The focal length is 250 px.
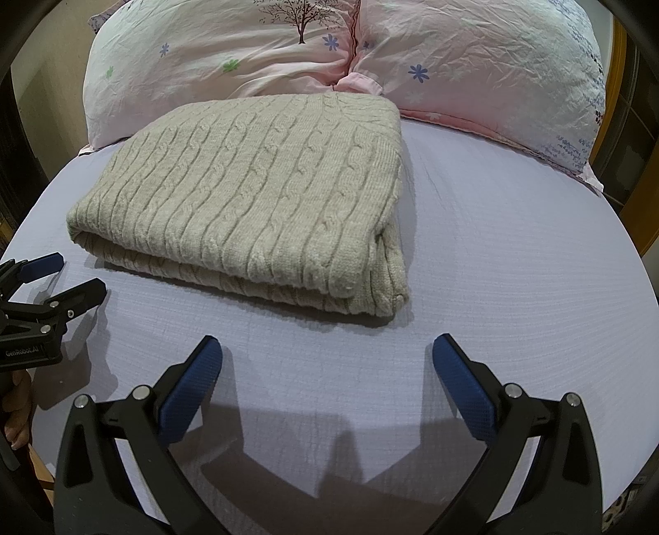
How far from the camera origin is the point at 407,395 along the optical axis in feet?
0.32

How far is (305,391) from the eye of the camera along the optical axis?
0.327 ft

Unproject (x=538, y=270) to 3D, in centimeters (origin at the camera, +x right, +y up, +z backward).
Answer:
(15.7, -0.1, -14.1)

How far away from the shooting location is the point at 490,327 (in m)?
0.12

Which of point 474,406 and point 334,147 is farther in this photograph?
point 334,147

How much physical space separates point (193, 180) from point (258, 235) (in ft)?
0.21

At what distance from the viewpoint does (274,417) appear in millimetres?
92

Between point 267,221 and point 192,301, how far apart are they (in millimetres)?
63

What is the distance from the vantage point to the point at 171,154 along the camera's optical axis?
0.430 feet

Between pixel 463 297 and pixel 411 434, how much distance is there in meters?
0.08

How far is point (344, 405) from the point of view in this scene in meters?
0.10

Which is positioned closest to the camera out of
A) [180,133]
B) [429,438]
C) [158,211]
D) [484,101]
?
[429,438]

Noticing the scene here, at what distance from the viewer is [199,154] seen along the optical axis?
130mm

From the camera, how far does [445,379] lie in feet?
0.30

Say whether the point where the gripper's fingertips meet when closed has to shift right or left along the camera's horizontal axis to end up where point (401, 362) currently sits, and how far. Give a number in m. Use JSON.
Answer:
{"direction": "right", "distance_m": 0.032}

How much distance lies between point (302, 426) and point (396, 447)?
0.135 ft

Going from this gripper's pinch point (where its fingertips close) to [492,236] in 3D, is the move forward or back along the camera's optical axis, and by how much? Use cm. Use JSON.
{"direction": "forward", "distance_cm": 3.1}

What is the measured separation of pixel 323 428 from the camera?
9.0 centimetres

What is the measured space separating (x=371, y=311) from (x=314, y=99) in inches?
6.31

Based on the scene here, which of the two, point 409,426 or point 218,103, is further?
point 218,103

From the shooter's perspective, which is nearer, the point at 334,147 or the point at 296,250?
the point at 296,250

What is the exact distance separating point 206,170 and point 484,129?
1.151 ft

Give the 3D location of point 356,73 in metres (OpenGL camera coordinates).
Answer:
(0.037, 0.259, -0.258)

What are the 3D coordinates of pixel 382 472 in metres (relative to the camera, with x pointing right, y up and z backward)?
(0.022, -0.084, -0.078)

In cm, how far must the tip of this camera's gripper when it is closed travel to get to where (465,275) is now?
9.0

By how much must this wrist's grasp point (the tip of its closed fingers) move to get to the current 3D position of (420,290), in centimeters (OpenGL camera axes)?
(4.9, 2.5, -0.4)

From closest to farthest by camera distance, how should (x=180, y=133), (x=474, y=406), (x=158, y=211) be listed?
(x=474, y=406) < (x=158, y=211) < (x=180, y=133)
